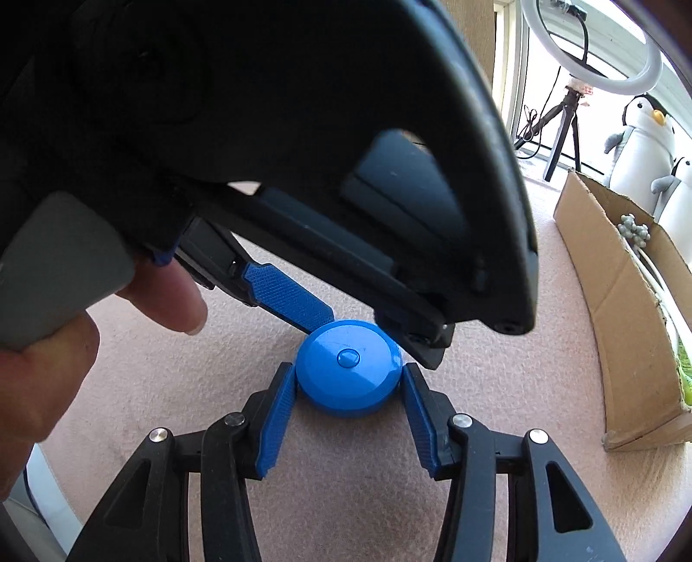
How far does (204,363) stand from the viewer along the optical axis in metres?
0.137

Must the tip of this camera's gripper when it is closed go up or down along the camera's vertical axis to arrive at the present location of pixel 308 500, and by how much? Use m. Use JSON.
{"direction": "down", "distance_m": 0.049}

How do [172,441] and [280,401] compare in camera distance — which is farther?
[280,401]

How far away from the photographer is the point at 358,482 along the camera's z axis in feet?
0.314

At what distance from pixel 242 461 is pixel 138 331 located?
0.513 ft

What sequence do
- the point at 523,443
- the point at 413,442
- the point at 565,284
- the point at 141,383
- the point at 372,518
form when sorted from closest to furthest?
the point at 523,443
the point at 372,518
the point at 413,442
the point at 141,383
the point at 565,284

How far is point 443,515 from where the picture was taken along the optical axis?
82 millimetres

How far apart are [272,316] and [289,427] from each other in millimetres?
67

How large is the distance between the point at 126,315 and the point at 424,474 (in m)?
0.234

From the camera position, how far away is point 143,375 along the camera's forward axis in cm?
13.3

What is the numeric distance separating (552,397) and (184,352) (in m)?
0.217

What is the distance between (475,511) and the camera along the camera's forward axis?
0.134 ft

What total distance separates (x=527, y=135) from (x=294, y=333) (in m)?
0.520

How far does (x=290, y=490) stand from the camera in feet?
0.307

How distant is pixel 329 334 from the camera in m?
0.122

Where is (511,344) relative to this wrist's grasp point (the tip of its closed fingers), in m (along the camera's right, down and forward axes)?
(0.096, -0.011, 0.004)

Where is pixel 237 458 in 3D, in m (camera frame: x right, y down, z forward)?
(-0.031, 0.046, 0.063)

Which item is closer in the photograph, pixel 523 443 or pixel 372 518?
pixel 523 443

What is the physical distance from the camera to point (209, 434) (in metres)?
0.066

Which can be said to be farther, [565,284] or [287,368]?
[565,284]

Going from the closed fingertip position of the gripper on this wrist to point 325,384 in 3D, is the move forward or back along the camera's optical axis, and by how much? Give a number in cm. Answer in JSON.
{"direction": "back", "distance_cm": 2.2}

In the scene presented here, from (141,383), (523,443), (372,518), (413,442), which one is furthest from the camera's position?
(141,383)

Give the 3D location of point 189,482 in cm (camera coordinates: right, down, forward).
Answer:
(-7.9, 9.3, 9.6)

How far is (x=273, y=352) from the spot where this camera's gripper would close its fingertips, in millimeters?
42

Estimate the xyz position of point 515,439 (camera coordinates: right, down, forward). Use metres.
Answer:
(0.056, 0.046, 0.067)

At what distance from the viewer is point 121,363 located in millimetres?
139

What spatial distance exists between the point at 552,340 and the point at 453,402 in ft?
0.277
